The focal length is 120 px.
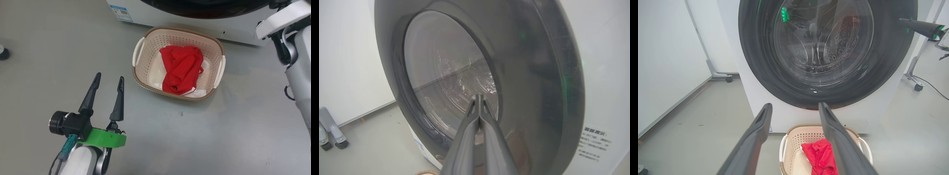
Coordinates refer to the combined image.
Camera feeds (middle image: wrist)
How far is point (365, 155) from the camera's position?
60.3 cm

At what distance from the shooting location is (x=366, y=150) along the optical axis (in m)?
0.641

